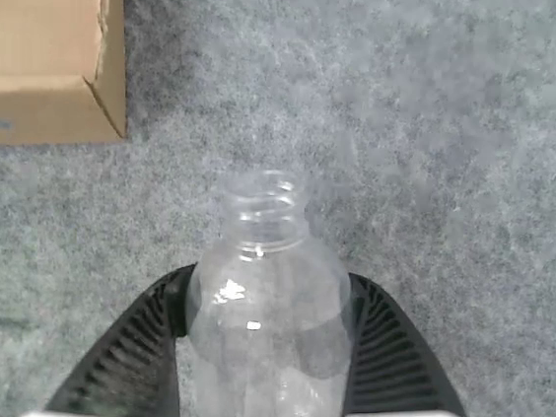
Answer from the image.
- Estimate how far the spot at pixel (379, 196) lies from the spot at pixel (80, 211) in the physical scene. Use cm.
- 13.4 cm
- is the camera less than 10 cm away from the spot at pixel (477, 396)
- No
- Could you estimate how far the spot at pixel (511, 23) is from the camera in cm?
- 24.0 cm
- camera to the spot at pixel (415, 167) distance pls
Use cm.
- 21.6 cm
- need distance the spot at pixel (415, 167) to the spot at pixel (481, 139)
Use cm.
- 3.9 cm
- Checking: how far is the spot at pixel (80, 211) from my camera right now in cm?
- 19.1 cm
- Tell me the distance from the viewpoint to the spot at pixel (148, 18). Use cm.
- 21.3 cm
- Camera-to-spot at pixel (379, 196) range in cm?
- 21.0 cm
